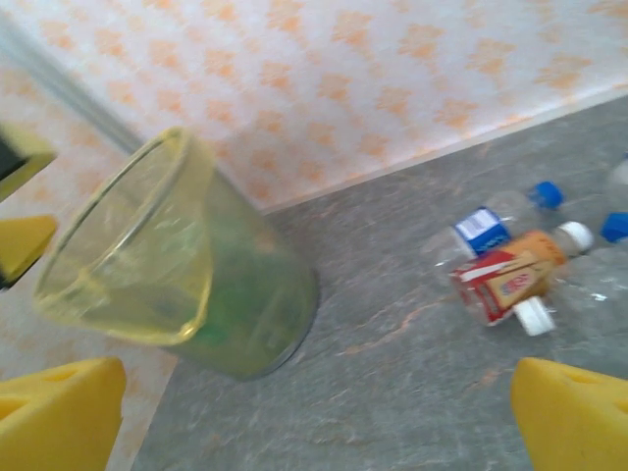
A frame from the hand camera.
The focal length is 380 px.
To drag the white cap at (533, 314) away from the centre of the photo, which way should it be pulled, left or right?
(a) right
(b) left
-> (a)
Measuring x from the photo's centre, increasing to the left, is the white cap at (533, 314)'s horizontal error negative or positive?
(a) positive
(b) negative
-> (b)
